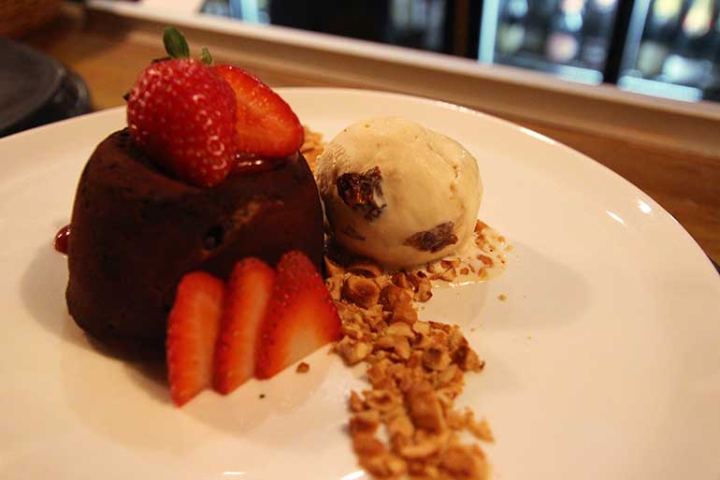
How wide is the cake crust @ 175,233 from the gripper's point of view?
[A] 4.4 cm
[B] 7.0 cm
[B]
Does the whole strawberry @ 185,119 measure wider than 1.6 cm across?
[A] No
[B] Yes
[B]
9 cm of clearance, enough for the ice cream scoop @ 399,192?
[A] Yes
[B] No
[A]
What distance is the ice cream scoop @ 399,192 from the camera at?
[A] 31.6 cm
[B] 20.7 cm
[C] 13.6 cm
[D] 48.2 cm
[A]
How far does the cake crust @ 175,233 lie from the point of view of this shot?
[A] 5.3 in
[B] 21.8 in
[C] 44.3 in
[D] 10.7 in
[D]
